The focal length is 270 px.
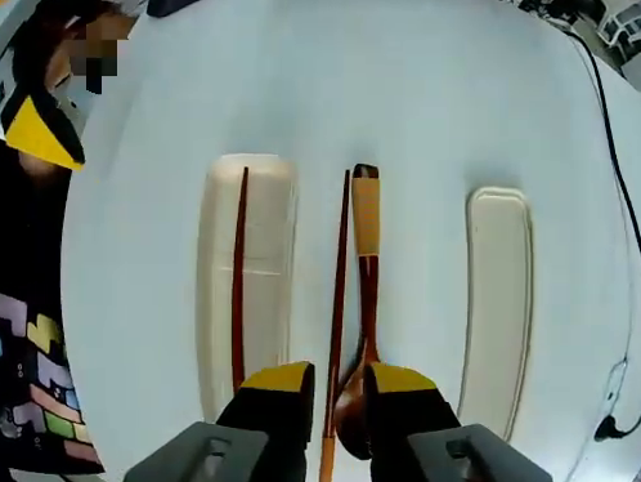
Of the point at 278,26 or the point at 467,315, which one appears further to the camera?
the point at 278,26

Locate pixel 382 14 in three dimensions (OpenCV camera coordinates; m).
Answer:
(0.051, -0.204, 0.176)

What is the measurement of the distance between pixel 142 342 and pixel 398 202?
0.206 m

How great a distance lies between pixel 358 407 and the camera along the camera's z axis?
0.136m

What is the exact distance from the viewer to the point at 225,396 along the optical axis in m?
0.153

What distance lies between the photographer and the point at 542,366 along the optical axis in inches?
5.72

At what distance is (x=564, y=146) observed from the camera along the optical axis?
6.31 inches

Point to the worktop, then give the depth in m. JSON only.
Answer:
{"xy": [422, 75], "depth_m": 0.169}

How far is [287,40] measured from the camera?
17.6cm

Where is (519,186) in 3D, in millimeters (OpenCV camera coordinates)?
(147, -41, 159)

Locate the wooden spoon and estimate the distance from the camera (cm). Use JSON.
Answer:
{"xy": [366, 307], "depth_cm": 15.1}

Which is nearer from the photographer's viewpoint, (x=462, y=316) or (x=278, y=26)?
(x=462, y=316)

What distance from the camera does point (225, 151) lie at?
0.554 feet

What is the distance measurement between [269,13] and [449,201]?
227mm

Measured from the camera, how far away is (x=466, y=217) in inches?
6.26

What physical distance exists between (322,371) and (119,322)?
0.160 m

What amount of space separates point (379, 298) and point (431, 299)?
1.33 inches

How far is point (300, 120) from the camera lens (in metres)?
0.169
